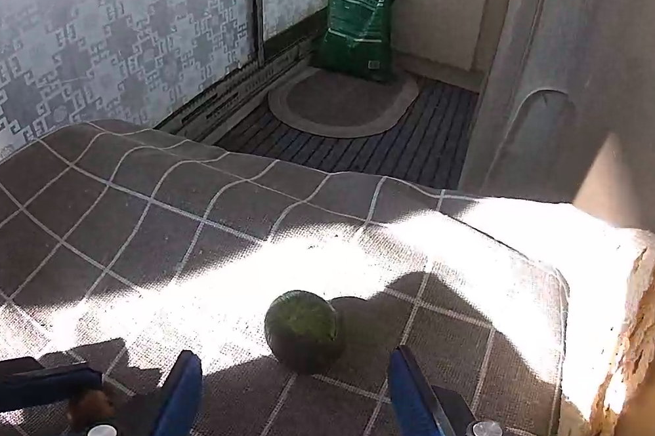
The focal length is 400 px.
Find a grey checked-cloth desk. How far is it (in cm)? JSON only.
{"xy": [84, 227], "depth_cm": 18.2}
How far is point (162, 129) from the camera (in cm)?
79.4
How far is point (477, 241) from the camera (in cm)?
16.8
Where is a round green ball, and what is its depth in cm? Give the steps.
Pixel: (303, 330)
Opposite edges: (297, 290), (309, 374)
Size in the image = √((309 − 297)² + (374 − 290)²) = 85 px
Real size ≈ 3.0 cm
Distance from the camera = focal length × real size ÷ size in the image = 400 × 3.0 ÷ 85 = 14.1 cm
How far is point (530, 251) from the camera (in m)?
0.161
